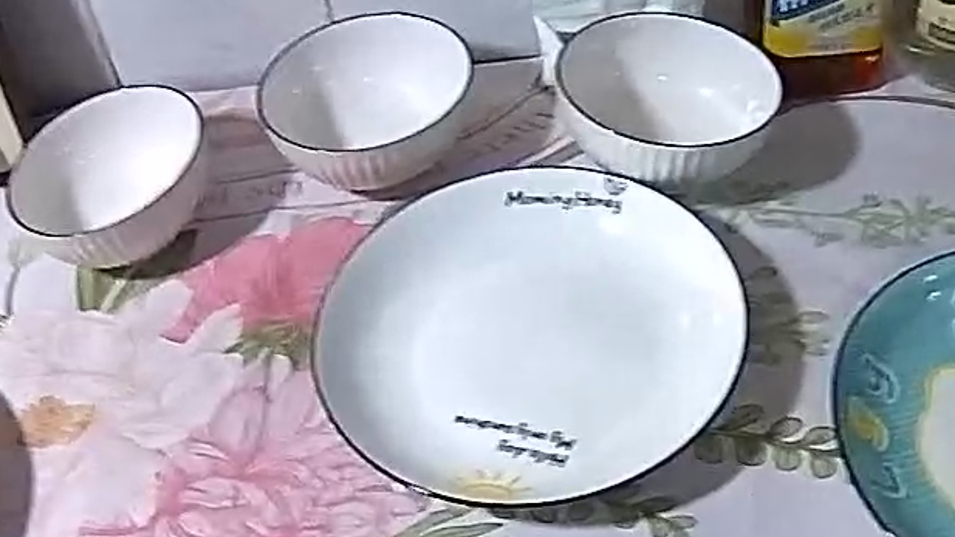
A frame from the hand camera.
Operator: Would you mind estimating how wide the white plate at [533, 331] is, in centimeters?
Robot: Best guess: 20 centimeters.
